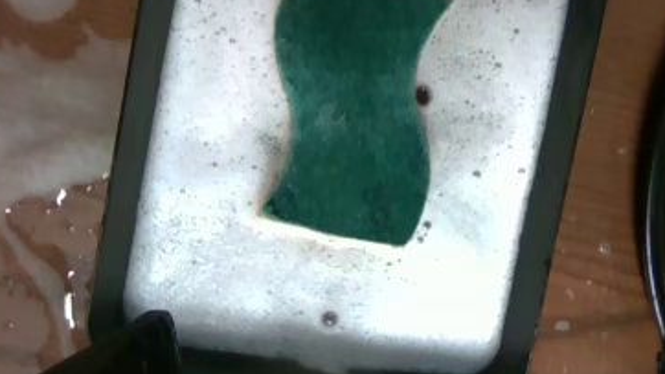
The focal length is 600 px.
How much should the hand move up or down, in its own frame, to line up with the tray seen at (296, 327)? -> 128 mm down
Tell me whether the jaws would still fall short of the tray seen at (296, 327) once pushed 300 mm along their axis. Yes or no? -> no
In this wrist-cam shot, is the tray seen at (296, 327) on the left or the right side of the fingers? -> left
